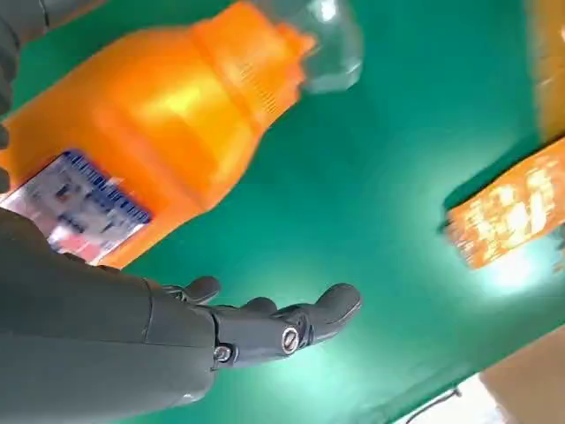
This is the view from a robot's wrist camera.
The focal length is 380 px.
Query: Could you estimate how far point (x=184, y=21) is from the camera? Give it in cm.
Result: 18.7 centimeters.
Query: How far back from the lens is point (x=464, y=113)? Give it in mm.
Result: 274 millimeters from the camera.
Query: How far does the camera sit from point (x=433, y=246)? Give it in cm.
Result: It's 37.2 centimeters away.
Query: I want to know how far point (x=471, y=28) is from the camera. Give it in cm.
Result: Depth: 23.2 centimeters.
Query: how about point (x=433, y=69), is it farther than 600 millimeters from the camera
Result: No
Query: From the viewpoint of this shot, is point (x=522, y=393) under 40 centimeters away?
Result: No
